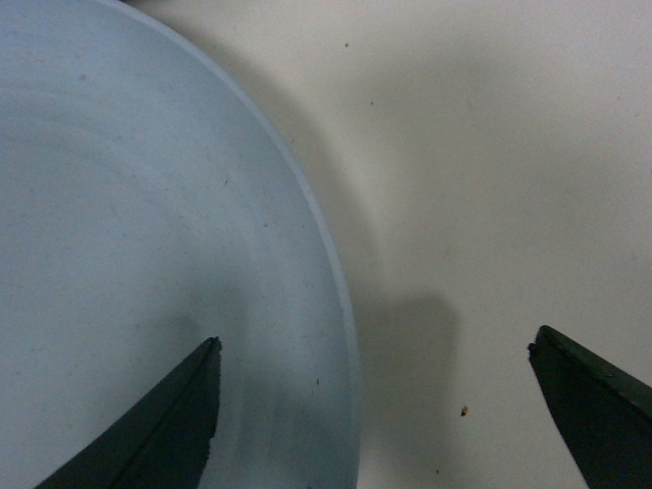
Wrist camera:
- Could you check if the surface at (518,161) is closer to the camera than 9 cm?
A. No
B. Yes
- A
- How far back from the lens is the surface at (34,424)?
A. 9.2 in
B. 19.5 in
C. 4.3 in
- C
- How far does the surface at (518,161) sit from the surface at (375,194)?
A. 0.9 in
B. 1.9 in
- B
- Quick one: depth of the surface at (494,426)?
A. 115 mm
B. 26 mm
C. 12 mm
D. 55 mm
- A
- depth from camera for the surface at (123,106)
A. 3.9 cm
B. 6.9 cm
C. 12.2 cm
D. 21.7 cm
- C
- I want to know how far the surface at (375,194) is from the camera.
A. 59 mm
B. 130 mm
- B
